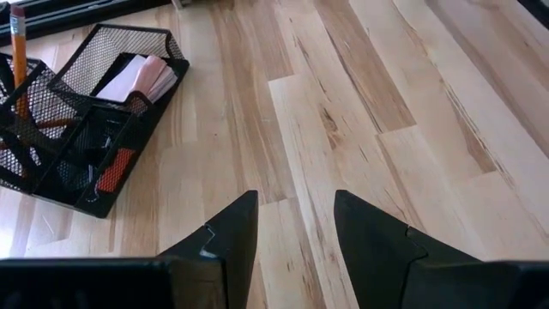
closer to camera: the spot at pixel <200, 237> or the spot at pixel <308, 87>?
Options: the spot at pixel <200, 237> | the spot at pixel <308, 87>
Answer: the spot at pixel <200, 237>
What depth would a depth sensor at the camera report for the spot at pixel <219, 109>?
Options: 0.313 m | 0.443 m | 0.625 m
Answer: 0.313 m
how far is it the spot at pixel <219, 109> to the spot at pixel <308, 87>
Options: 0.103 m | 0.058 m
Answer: 0.103 m
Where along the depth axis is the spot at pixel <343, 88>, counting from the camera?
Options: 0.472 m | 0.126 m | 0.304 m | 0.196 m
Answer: 0.304 m
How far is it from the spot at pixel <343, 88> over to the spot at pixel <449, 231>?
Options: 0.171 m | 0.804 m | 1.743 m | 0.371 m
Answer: 0.171 m
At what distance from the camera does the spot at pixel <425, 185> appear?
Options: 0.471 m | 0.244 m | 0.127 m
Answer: 0.244 m
